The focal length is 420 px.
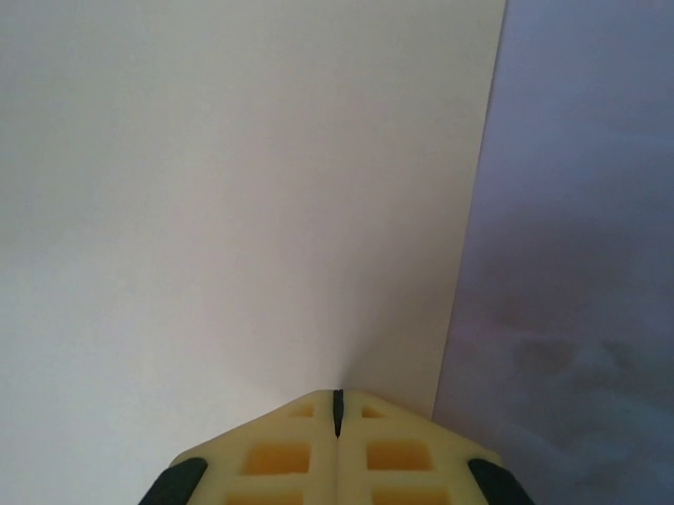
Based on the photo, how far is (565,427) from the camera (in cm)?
7.5

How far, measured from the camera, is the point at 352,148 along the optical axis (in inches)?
3.32

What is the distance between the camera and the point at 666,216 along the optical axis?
6.3cm

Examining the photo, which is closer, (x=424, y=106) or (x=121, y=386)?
(x=424, y=106)

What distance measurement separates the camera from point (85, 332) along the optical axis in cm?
13.8

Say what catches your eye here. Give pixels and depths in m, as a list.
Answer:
- pale paper [233, 189]: 0.100 m

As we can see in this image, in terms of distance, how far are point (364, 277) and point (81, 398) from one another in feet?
0.402

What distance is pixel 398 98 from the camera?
7.8cm

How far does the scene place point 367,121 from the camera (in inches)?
3.22

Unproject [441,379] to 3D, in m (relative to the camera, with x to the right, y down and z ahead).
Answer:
(0.021, 0.025, 0.084)

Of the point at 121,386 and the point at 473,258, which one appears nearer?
the point at 473,258

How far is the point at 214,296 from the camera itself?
4.27 inches

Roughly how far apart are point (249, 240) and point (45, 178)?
0.084 m

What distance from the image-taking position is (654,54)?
6.0 cm

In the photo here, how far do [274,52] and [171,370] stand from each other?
9.2 cm

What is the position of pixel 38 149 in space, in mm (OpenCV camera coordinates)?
(-97, -35, 133)

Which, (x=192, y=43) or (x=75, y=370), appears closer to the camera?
(x=192, y=43)

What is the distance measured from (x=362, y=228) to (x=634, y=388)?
0.055 m
